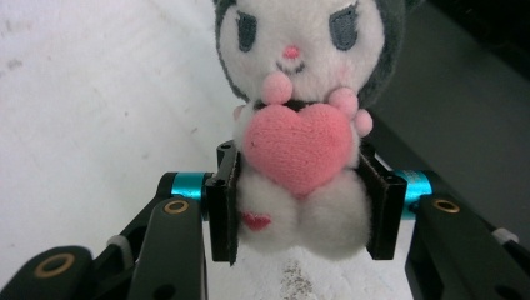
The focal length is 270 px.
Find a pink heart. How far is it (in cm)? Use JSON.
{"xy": [300, 125], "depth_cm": 7.4}
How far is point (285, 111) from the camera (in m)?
0.08
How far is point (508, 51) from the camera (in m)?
0.21
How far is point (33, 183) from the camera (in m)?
0.16
